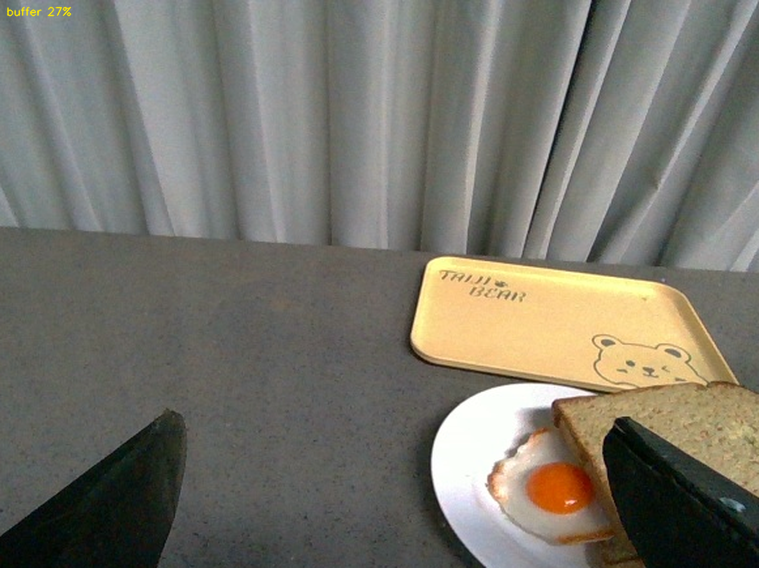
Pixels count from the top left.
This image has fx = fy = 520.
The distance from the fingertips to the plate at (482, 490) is 0.309m.
